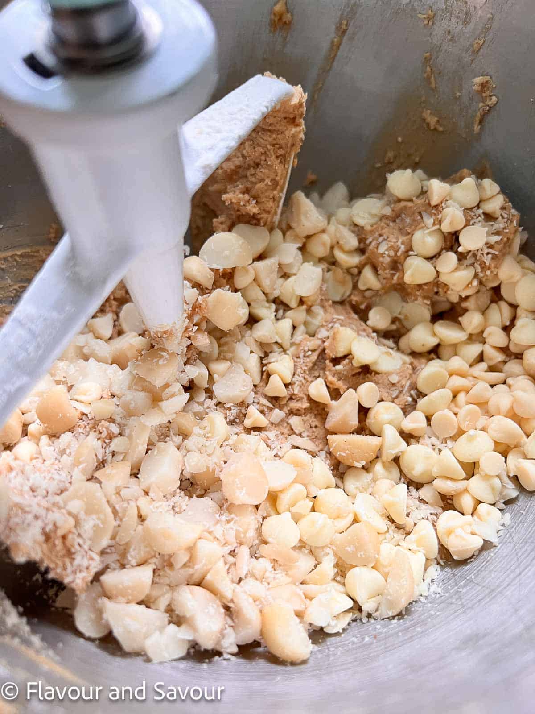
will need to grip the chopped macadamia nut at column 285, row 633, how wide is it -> 10 mm
